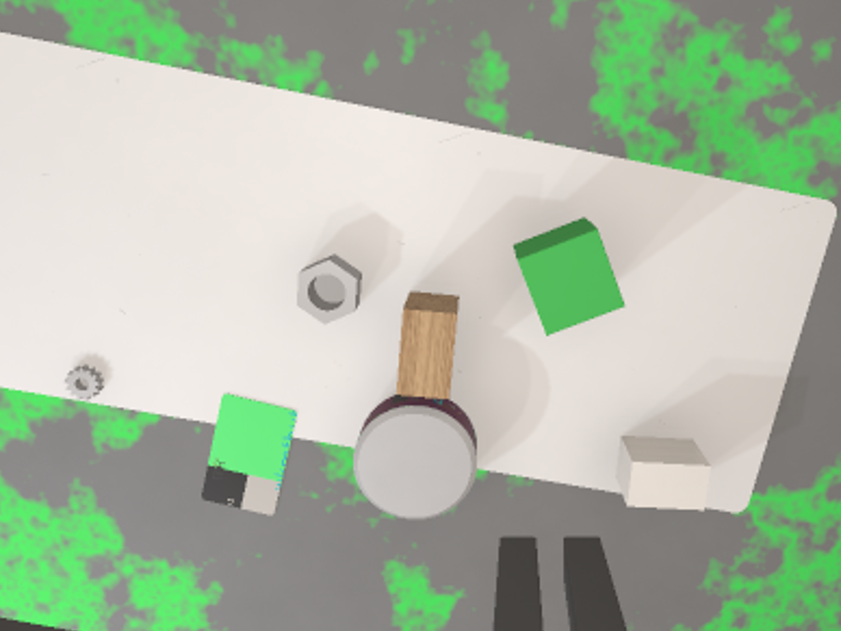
The sideways correction needed to align the end effector with the point at (627, 9) is 2.7 inches right.
The can is positioned to the gripper's left.
Relative to my fingers, the block at (428, 345) is on my left.
To be level with the card, the gripper must still advance 12.8 inches.
Measured against the nut and the cube at (568, 276), the gripper tips sit closer to the cube.
